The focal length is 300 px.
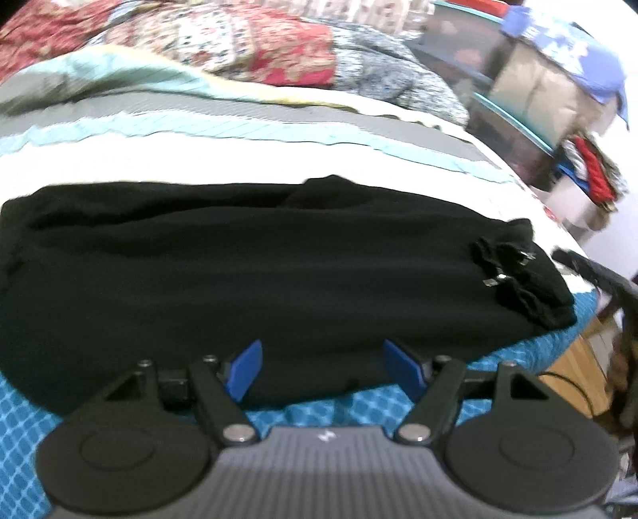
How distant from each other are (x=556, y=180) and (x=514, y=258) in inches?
28.34

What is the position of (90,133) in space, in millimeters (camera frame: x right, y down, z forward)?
(-371, -220, 316)

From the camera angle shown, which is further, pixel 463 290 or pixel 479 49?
pixel 479 49

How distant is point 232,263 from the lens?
0.23 metres

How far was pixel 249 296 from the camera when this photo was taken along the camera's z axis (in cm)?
20.5

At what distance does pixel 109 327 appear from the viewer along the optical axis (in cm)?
14.4

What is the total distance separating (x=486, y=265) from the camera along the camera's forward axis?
0.31 metres

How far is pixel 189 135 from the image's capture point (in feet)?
1.23

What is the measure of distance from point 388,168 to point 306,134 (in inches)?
5.90

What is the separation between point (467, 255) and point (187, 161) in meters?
0.37

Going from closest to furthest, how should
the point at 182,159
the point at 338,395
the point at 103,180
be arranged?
the point at 338,395, the point at 103,180, the point at 182,159

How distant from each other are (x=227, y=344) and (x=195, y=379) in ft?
0.31

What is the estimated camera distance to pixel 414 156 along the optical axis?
53.2cm

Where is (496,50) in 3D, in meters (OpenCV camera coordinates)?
(0.657, -0.867, 0.764)

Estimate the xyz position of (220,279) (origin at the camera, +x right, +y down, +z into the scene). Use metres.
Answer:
(-0.078, 0.004, 0.209)

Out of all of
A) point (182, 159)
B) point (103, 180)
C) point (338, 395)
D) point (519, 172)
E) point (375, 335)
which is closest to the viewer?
point (338, 395)

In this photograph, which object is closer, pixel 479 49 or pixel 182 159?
pixel 182 159

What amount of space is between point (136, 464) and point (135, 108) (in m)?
0.58

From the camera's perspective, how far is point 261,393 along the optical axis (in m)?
0.17

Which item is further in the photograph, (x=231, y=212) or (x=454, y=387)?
(x=231, y=212)

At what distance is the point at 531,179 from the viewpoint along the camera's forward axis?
0.78 meters

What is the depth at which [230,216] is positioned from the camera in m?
0.24

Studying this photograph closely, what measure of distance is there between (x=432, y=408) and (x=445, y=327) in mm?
194
